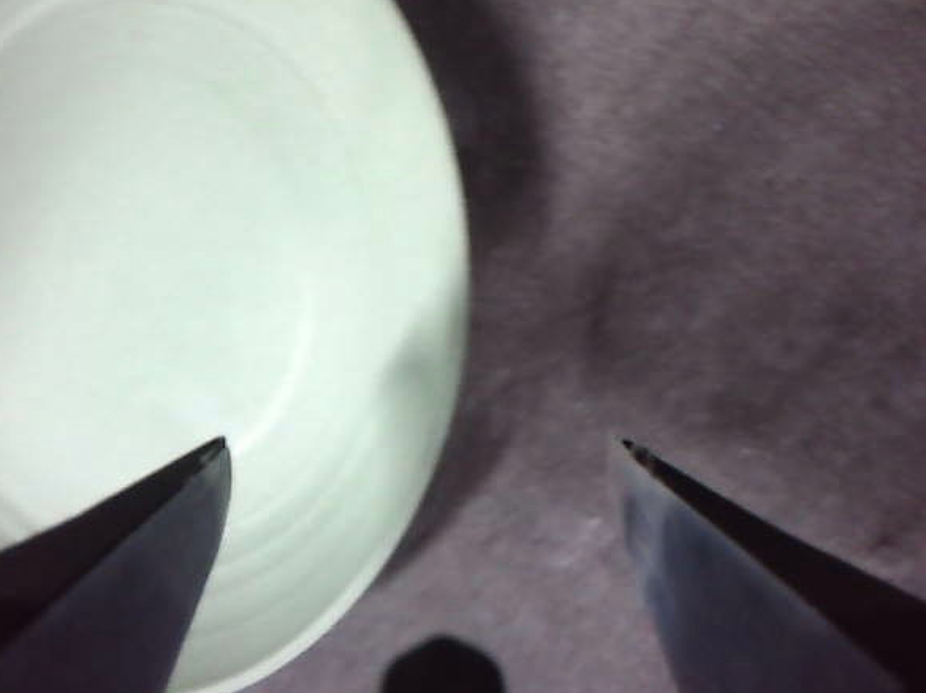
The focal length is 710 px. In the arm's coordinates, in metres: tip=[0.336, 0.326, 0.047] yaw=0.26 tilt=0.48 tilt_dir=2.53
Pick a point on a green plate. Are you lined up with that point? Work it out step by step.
Green plate: pixel (170, 290)
Going straight down, the gripper lands at: (446, 448)
Offset right in the image ≈ -0.082 m
Offset up in the image ≈ 0.031 m
Image right, in the arm's axes = (cos(yaw), sin(yaw)) = (cos(0.26), sin(0.26)) = (0.966, 0.257)
Image up, in the arm's axes = (-sin(yaw), cos(yaw)) = (-0.257, 0.966)
Move = offset right × image right + offset up × image up = -0.082 × (0.966, 0.257) + 0.031 × (-0.257, 0.966) = (-0.087, 0.009) m
Target = tip + move = (0.336, 0.326) + (-0.087, 0.009) = (0.249, 0.335) m
Length of the move = √((-0.087)² + 0.009²) = 0.087 m
Lined up (within 0.02 m)? 0.087 ≥ 0.02, so no
